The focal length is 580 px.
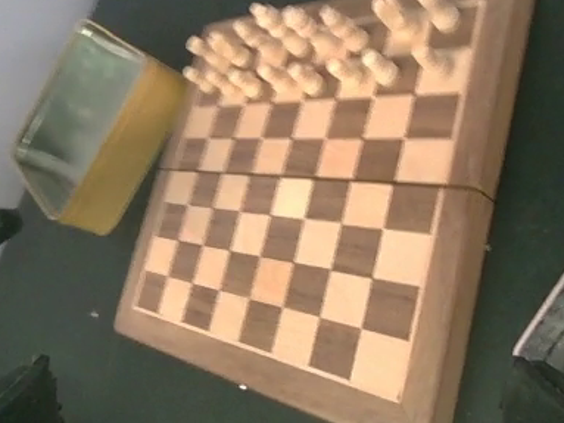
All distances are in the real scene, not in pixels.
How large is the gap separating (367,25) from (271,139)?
0.346 feet

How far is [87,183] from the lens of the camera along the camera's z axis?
20.99 inches

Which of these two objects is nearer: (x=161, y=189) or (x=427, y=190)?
(x=427, y=190)

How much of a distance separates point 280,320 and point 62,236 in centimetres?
35.6

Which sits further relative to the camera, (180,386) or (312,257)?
(180,386)

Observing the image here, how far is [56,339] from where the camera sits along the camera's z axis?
0.579 meters

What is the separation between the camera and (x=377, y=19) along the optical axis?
39.5 centimetres

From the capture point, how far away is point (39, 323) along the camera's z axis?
61.0 cm

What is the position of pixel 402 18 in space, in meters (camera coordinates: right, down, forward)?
(0.079, -0.126, 0.374)

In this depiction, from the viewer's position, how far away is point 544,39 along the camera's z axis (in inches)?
13.45

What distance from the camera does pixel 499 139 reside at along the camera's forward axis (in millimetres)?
325

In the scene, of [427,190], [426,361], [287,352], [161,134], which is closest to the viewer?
[426,361]

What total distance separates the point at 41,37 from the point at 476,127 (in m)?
0.678

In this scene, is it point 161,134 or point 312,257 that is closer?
point 312,257

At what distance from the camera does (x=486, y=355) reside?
31.2 cm

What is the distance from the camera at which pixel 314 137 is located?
0.401 metres

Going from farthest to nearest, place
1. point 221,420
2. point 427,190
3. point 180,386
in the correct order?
point 180,386 → point 221,420 → point 427,190

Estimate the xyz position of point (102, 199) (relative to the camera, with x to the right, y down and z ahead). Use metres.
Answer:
(-0.173, -0.012, 0.551)

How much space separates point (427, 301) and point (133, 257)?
12.24 inches

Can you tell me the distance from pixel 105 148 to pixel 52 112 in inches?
7.19

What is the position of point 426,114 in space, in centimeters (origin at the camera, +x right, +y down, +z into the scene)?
(8.7, -5.9, 34.9)

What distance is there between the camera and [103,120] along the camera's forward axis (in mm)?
649

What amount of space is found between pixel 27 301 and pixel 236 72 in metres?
0.374
